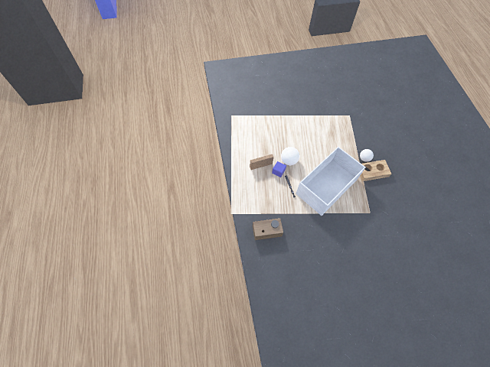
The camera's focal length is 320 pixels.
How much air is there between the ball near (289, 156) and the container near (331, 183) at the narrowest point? Approximately 6.3 centimetres.
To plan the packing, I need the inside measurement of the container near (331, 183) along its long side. Approximately 17.0 centimetres.
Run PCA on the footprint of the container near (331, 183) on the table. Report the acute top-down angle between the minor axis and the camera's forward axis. Approximately 44 degrees.
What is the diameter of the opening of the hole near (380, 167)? Approximately 2.6 centimetres.
